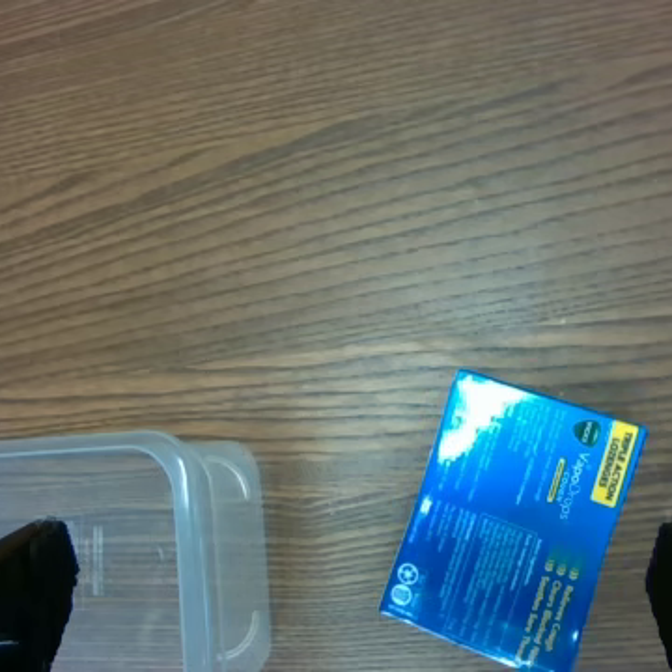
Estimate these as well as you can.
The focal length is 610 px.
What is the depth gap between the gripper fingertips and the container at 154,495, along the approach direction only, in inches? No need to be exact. 7 in
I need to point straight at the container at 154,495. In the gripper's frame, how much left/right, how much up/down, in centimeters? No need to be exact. left: 11 cm; down: 14 cm
